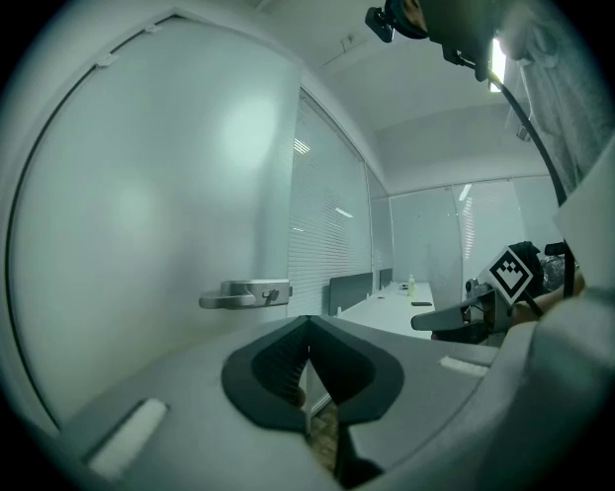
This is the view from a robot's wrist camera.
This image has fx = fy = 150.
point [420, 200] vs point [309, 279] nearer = point [309, 279]
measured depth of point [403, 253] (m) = 2.18
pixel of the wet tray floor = can't see any wet tray floor
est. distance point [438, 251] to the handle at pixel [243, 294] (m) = 2.60
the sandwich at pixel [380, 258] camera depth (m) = sandwich not found
